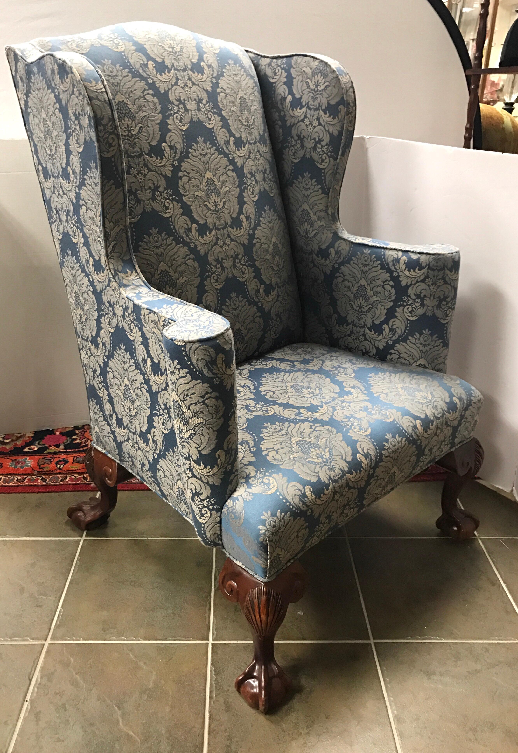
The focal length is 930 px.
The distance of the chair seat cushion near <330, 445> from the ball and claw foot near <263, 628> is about 1.1 ft.
